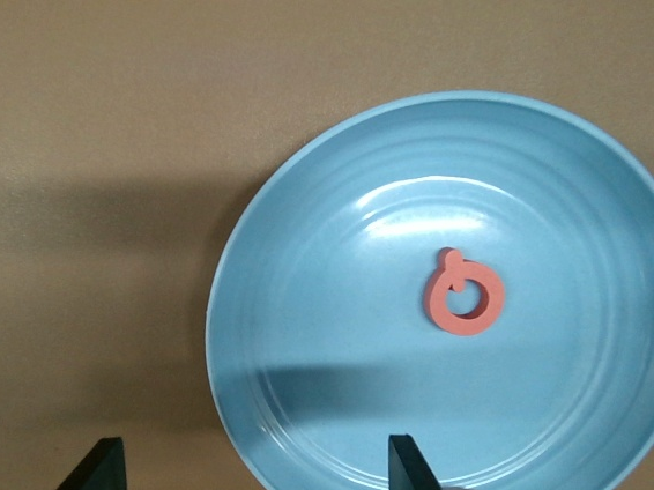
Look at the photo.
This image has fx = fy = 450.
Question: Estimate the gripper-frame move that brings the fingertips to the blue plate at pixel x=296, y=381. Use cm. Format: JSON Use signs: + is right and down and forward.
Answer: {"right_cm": 1.6, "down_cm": -0.8, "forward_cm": 4.2}

